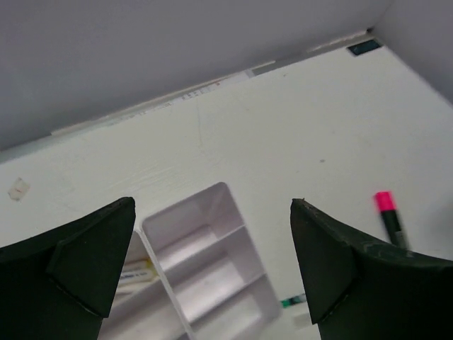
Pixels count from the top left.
Prompt: What is the distance that the fingertips are from the white organiser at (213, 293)? [millimetres] A rough figure will do.
Response: 248

Prompt: With respect to the gripper, is the pink cap located on the left or on the right?
Response: right

Prompt: How much approach distance remains between the fingertips and the pink cap? [millimetres] A rough figure will do.
Response: 174

